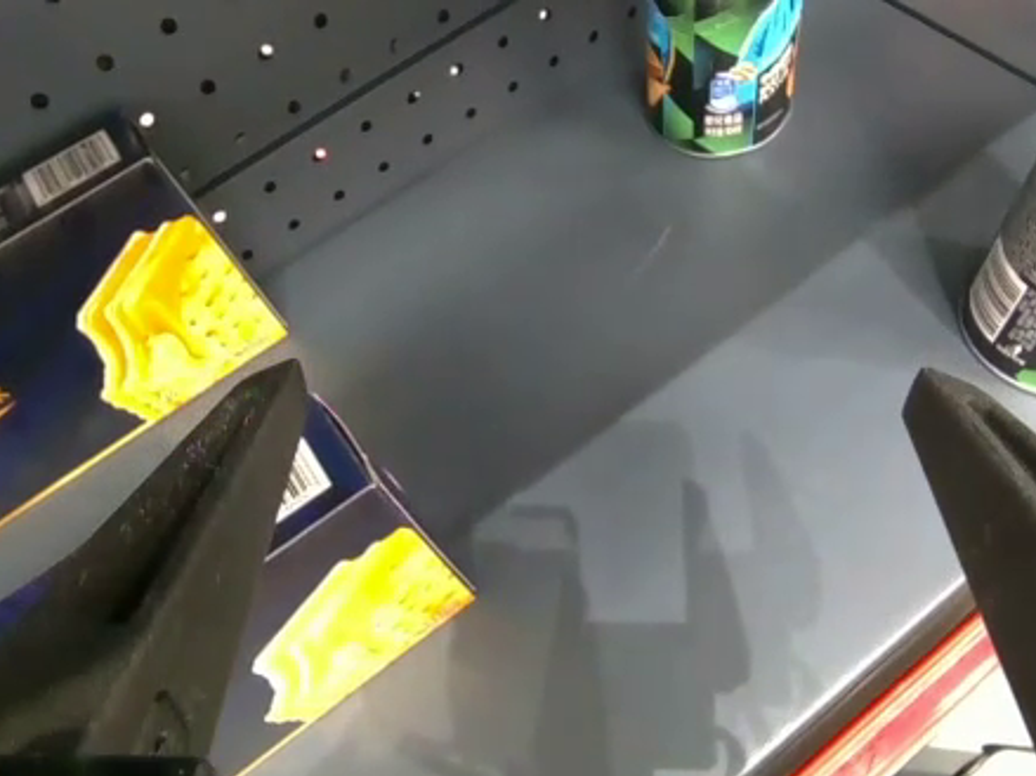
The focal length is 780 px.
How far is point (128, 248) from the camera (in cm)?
26.8
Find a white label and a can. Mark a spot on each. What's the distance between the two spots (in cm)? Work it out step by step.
White label: at (64, 173), depth ≈ 25.2 cm
Can: at (720, 83), depth ≈ 31.5 cm
Gap across the image ≈ 23.4 cm
Depth gap = 31.5 - 25.2 = 6.3 cm
Distance = √(gap across the image² + depth gap²) = √(23.4² + 6.3²) = 24.2 cm
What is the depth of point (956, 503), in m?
0.109
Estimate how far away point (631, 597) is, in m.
0.267
